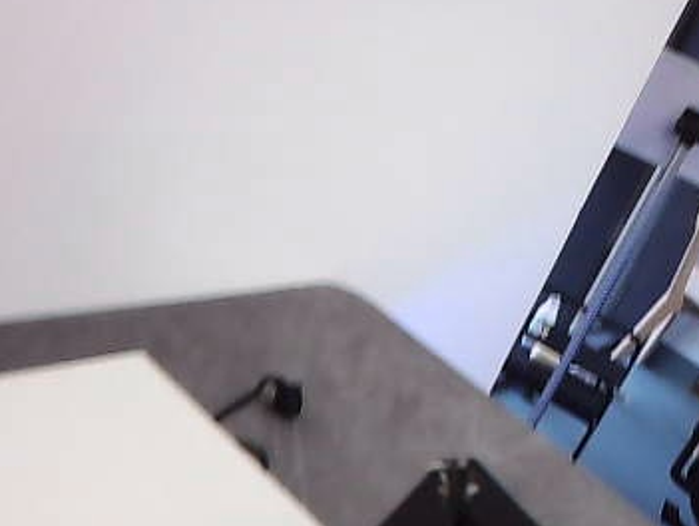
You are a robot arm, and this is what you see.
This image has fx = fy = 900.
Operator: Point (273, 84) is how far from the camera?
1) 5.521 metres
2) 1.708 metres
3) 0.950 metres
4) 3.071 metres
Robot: 3) 0.950 metres
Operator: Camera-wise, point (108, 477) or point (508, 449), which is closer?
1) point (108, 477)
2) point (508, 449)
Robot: 1) point (108, 477)
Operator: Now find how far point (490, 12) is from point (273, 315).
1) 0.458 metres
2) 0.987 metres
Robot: 1) 0.458 metres
